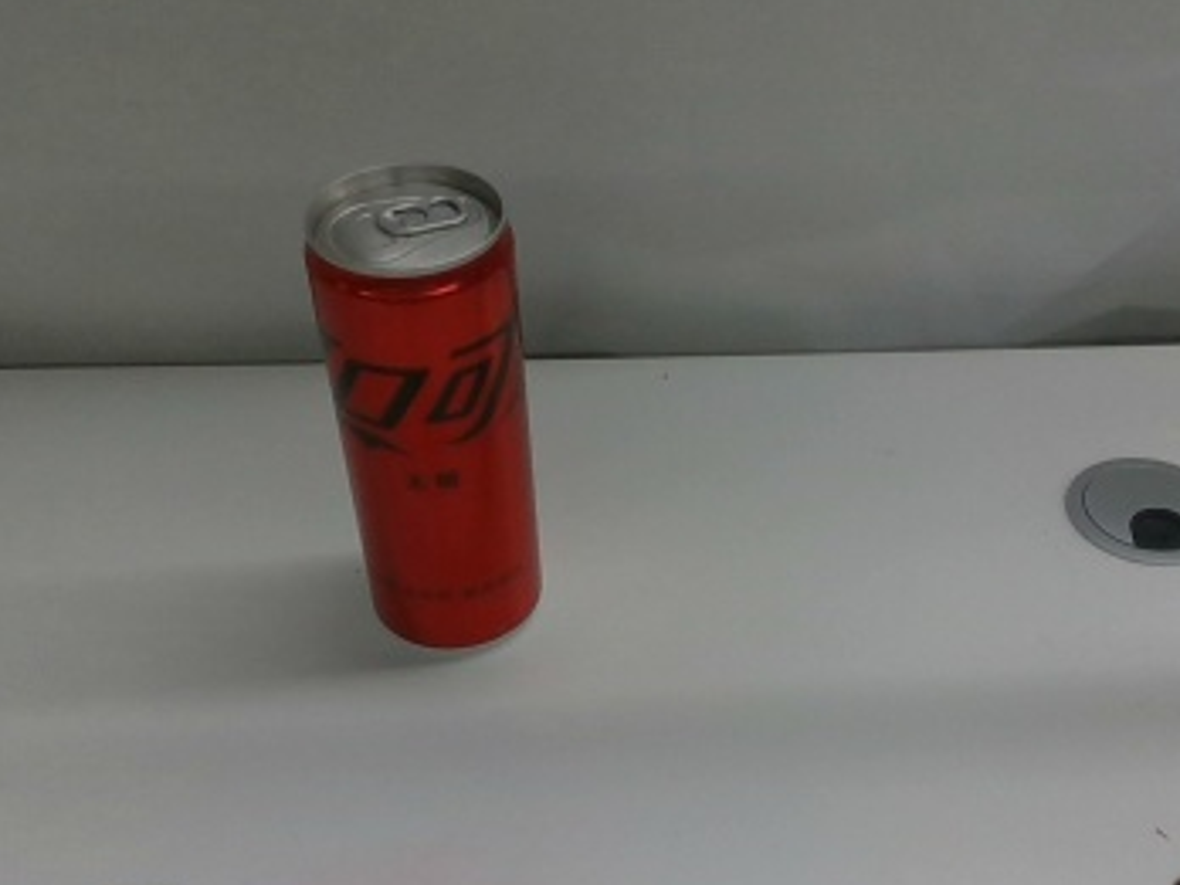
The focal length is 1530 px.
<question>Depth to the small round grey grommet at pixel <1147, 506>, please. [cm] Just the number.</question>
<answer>55.0</answer>
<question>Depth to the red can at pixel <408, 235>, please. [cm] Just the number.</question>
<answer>41.0</answer>
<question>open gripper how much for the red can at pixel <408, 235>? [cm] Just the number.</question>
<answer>5.4</answer>
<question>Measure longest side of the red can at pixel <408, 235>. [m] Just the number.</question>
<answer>0.150</answer>
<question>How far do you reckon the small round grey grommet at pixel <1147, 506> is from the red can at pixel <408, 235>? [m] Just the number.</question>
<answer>0.291</answer>
